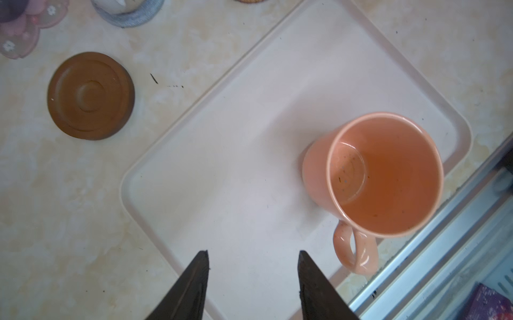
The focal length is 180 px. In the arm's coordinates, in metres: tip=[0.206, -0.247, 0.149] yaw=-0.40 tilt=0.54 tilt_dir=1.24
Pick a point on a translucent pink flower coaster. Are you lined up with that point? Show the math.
Translucent pink flower coaster: at (45, 12)
Spot straight below the gripper: (254, 207)
Gap right in the picture ≈ -0.293 m
Gap up in the picture ≈ 0.251 m
Picture right, in the arm's axes = (cos(yaw), sin(yaw)) = (cos(-0.40), sin(-0.40)) = (0.921, -0.389)
Picture up, in the arm's axes = (-sin(yaw), cos(yaw)) = (0.389, 0.921)
Move = gap right × picture right + gap up × picture up = -0.293 × (0.921, -0.389) + 0.251 × (0.389, 0.921) = (-0.172, 0.345) m
New position = tip + move = (0.206, -0.247) + (-0.172, 0.345) = (0.034, 0.098) m
Distance to move = √((-0.172)² + 0.345²) = 0.385 m
Lined up (within 0.02 m)? 0.385 ≥ 0.02, so no
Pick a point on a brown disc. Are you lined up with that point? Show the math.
Brown disc: at (91, 94)
Spot straight below the gripper: (254, 207)
Gap right in the picture ≈ -0.216 m
Gap up in the picture ≈ 0.139 m
Picture right, in the arm's axes = (cos(yaw), sin(yaw)) = (cos(-0.40), sin(-0.40)) = (0.921, -0.389)
Picture up, in the arm's axes = (-sin(yaw), cos(yaw)) = (0.389, 0.921)
Move = gap right × picture right + gap up × picture up = -0.216 × (0.921, -0.389) + 0.139 × (0.389, 0.921) = (-0.145, 0.212) m
New position = tip + move = (0.206, -0.247) + (-0.145, 0.212) = (0.061, -0.035) m
Distance to move = √((-0.145)² + 0.212²) = 0.257 m
Lined up (within 0.02 m)? 0.257 ≥ 0.02, so no
